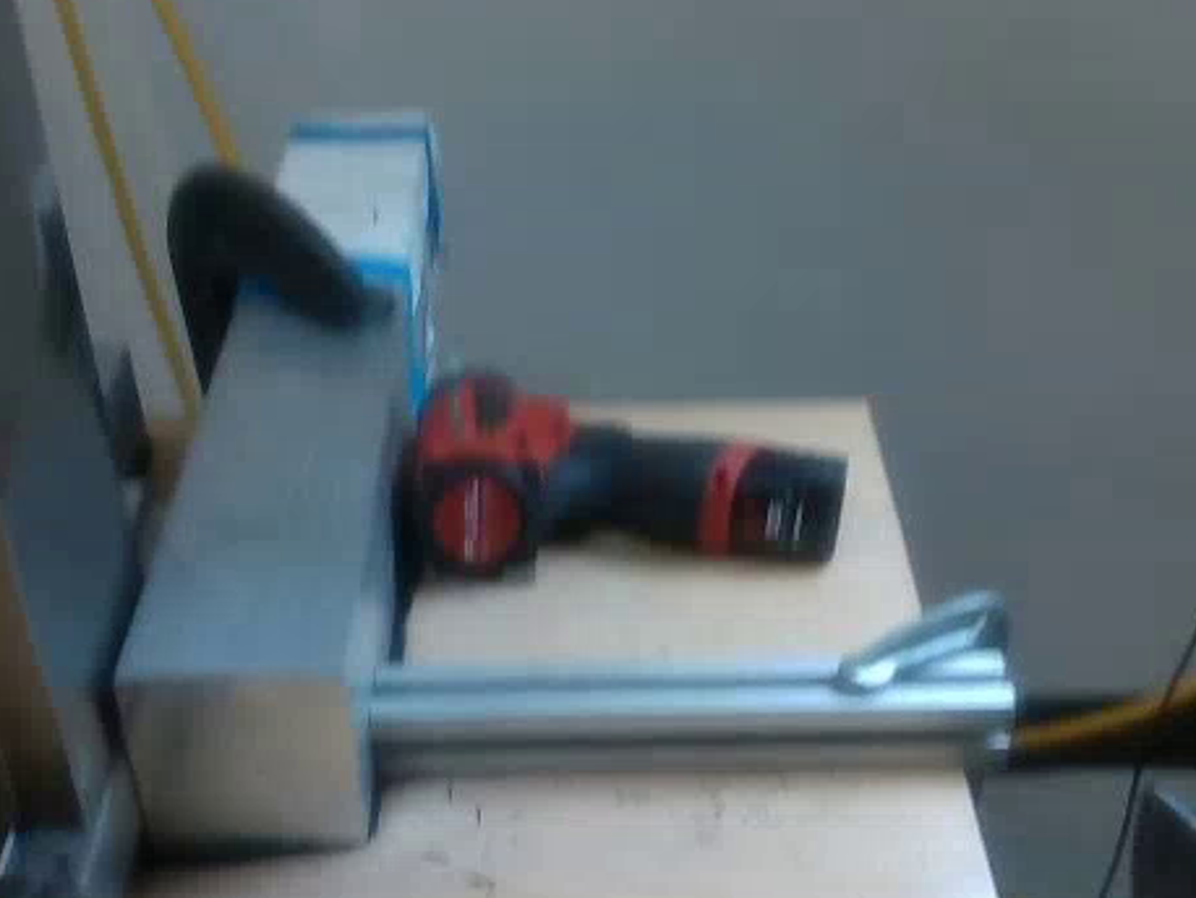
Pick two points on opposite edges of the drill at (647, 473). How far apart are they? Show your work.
Real size ≈ 19.0 cm
Endpoints: (406, 473), (844, 473)
Apparent size = 844 − 406 = 438 px
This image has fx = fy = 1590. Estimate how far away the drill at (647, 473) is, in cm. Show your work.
Depth = focal length × real size / apparent size = 1590 × 19.0 / 438 = 69.0 cm
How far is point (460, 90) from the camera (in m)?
1.111
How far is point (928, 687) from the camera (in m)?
0.602
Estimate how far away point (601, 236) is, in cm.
116.7
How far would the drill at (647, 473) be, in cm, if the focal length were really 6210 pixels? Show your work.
Depth = focal length × real size / apparent size = 6210 × 19.0 / 438 = 269.4 cm
